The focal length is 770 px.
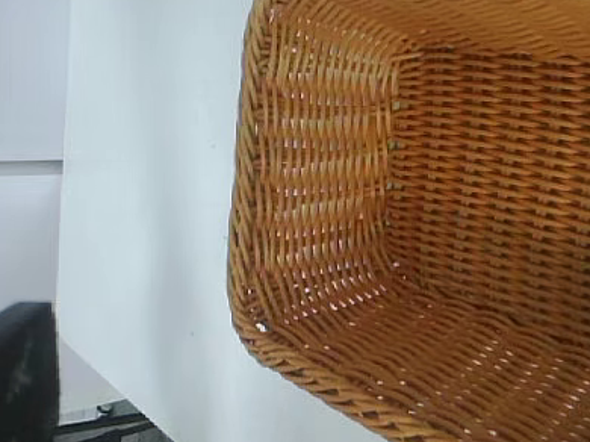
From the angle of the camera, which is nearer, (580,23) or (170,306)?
(580,23)

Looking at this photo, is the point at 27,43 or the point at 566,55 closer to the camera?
the point at 566,55

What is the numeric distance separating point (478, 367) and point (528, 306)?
3.8 cm

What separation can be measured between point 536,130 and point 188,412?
37.7 centimetres

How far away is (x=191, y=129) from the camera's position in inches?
23.05

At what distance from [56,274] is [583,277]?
0.655m

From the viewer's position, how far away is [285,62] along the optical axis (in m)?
0.373

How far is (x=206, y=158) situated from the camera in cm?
56.9

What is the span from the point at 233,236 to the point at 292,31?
4.18 inches

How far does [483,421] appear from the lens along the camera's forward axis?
30.3cm

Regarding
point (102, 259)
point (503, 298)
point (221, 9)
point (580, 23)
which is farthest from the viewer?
point (102, 259)

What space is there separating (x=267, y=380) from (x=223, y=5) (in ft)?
0.850

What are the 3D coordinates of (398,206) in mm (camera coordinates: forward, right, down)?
(402, 54, -7)

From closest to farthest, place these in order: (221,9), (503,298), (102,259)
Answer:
(503,298) → (221,9) → (102,259)

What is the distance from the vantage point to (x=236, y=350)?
55.0cm

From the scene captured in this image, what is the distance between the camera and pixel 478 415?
30.7 cm

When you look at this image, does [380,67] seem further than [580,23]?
Yes

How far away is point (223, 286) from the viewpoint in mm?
560

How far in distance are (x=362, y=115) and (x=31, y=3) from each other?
499mm

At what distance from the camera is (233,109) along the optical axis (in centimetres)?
53.5

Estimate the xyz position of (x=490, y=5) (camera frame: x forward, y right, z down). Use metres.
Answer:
(0.285, 0.074, -0.082)

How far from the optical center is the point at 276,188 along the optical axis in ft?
1.283

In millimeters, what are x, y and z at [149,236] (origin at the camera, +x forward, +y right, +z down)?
(651, -119, 12)
